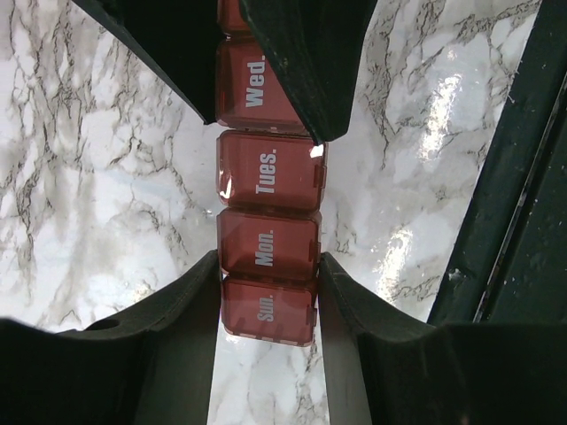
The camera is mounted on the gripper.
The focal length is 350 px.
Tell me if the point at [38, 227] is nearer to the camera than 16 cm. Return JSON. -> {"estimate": false}
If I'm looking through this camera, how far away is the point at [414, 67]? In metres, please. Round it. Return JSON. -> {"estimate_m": 0.22}
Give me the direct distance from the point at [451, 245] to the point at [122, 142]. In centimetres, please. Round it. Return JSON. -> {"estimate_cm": 24}
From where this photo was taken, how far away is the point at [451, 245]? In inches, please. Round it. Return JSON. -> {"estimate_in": 9}
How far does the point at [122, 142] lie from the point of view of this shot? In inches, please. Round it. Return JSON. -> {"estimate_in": 10}
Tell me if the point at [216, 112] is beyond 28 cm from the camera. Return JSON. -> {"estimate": false}
